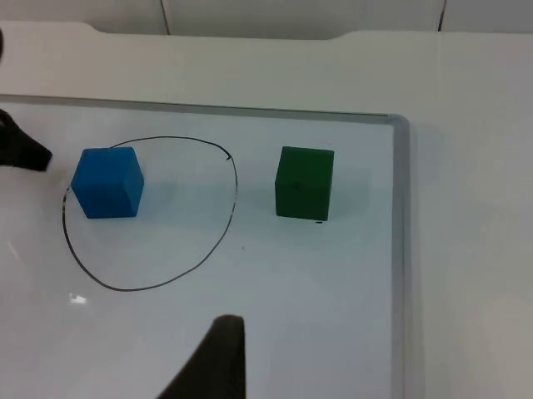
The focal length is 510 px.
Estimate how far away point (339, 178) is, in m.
0.522
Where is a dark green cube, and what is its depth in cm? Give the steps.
Position in the image: (304, 174)
Edge pixels: (299, 218), (307, 148)
Span in pixels = sqrt((307 - 299)^2 + (218 - 148)^2) = 70 px
Physical span ≈ 6.7 cm
Depth = focal length * physical span / span in pixels = 510 * 6.7 / 70 = 48.8 cm
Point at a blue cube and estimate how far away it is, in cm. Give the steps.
Position in the image: (108, 182)
Edge pixels: (106, 147), (108, 217)
Span in pixels = sqrt((108 - 106)^2 + (217 - 147)^2) = 70 px
Physical span ≈ 6.8 cm
Depth = focal length * physical span / span in pixels = 510 * 6.8 / 70 = 49.5 cm
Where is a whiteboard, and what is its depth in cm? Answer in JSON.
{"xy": [313, 287], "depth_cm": 43.6}
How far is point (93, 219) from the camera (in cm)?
50.8
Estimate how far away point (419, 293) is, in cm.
42.8
